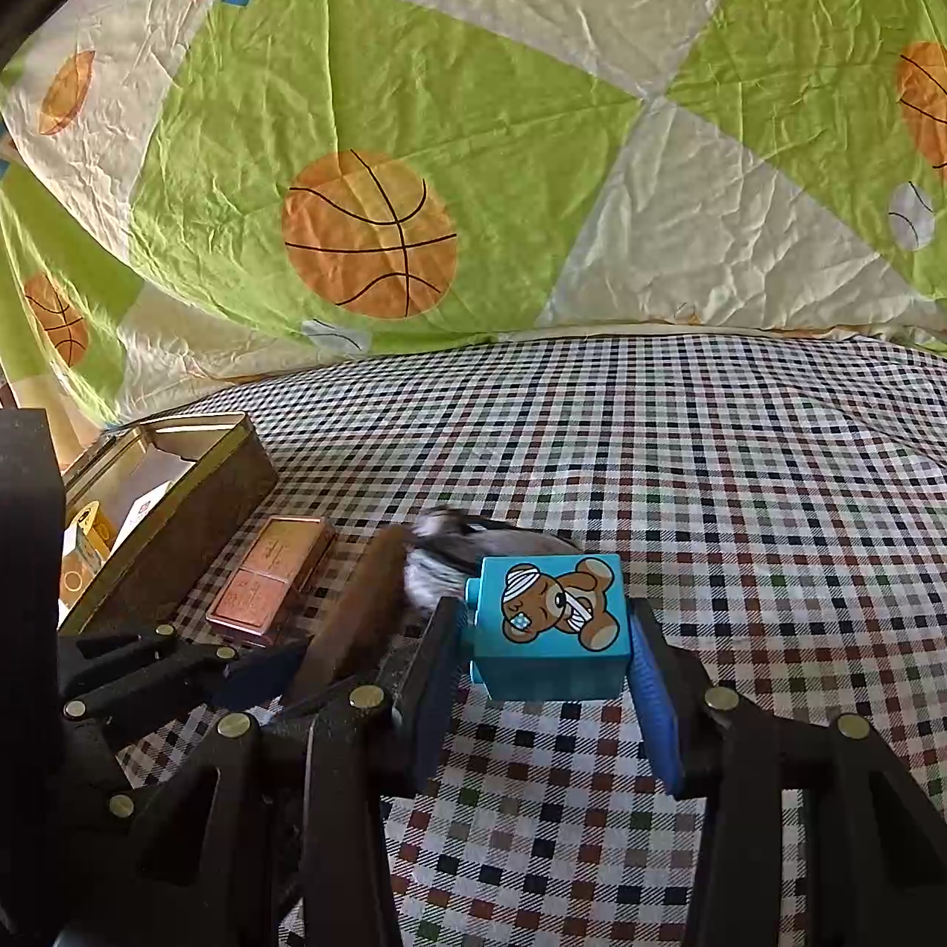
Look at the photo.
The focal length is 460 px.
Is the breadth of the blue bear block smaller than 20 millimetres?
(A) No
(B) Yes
A

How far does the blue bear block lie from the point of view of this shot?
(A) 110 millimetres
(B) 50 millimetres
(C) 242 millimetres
A

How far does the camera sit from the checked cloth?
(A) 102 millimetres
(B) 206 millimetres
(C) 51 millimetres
B

